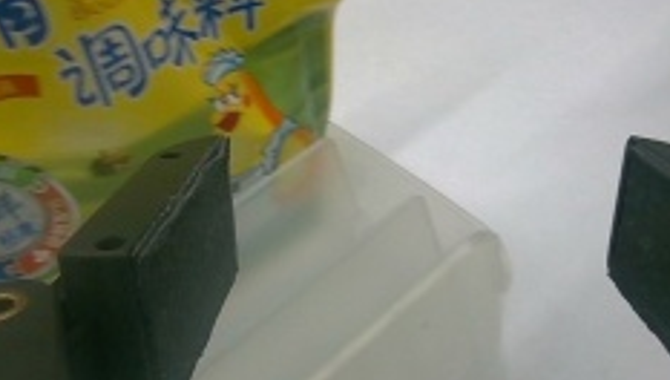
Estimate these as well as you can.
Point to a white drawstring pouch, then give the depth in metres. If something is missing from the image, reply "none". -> none
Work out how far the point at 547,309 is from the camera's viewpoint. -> 0.225 m.
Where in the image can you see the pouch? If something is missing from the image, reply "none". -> 50,56
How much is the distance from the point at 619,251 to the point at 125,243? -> 0.076 m.
